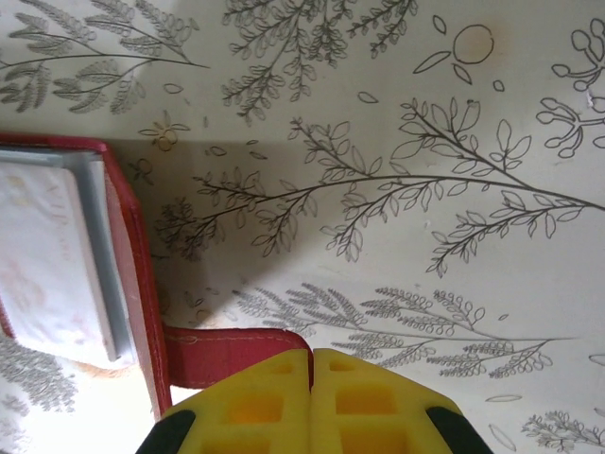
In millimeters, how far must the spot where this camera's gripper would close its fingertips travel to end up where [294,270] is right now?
41

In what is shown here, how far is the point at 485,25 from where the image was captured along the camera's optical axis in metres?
0.09

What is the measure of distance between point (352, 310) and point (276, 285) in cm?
2.8

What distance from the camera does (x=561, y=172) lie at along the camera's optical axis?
94 millimetres

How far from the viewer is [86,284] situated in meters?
0.14

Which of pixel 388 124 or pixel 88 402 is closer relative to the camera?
pixel 388 124

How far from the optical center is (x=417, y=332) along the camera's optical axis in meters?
0.12

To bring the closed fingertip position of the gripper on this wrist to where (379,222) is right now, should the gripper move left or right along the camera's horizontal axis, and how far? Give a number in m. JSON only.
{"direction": "right", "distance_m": 0.022}

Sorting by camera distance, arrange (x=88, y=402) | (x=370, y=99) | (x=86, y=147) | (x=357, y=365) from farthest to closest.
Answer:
(x=88, y=402)
(x=86, y=147)
(x=370, y=99)
(x=357, y=365)

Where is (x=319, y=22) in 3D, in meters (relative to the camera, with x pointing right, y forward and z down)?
(0.004, 0.096, -0.054)

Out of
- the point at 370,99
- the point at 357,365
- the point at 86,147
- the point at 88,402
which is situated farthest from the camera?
the point at 88,402

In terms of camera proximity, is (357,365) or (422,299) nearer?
(357,365)

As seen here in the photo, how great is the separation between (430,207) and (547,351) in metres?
0.06

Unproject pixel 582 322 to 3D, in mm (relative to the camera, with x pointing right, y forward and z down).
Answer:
(81, 107, 28)

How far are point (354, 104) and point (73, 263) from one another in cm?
12.0

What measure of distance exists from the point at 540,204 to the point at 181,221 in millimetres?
114

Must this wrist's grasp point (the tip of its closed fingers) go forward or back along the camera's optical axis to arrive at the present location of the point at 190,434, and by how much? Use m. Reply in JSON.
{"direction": "back", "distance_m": 0.037}

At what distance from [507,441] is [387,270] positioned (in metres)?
0.08

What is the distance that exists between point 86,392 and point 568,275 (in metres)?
0.23

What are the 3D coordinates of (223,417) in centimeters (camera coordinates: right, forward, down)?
(-1.4, 6.3, 3.3)

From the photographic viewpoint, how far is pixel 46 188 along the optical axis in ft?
0.42

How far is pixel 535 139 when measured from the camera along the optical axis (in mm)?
93

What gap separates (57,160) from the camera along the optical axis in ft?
0.41

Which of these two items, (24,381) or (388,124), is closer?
(388,124)

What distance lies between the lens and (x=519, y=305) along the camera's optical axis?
11.0 cm

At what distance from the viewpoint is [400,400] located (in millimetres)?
66

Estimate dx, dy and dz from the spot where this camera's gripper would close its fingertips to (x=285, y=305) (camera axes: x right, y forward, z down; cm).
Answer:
(-0.9, 4.3, -0.7)
